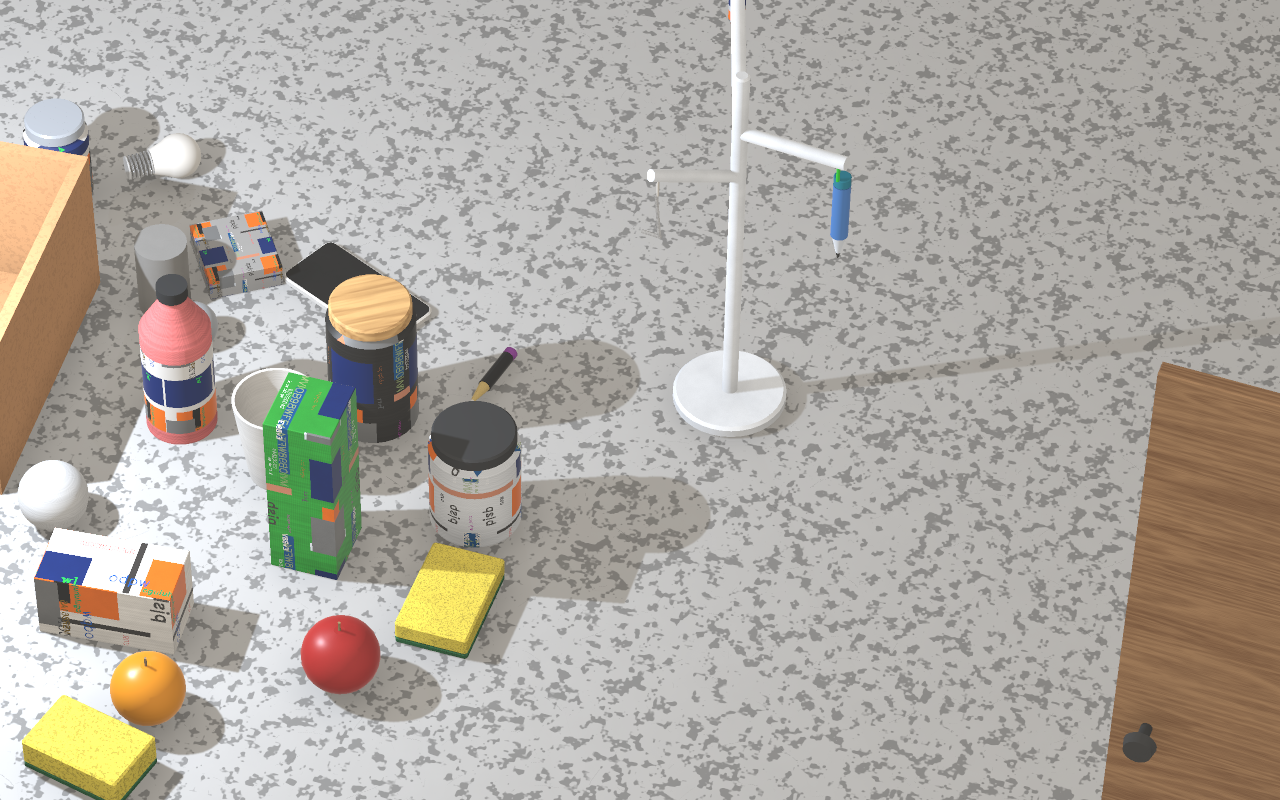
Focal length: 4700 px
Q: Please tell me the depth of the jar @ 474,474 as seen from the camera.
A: 436 cm.
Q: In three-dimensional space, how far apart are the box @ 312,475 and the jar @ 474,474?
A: 16 cm.
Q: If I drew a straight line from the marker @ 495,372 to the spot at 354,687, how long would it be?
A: 43 cm.
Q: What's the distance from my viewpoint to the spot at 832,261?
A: 472 cm.
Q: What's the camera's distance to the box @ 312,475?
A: 431 cm.
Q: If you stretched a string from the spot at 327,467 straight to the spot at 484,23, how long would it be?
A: 82 cm.
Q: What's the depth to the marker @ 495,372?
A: 458 cm.
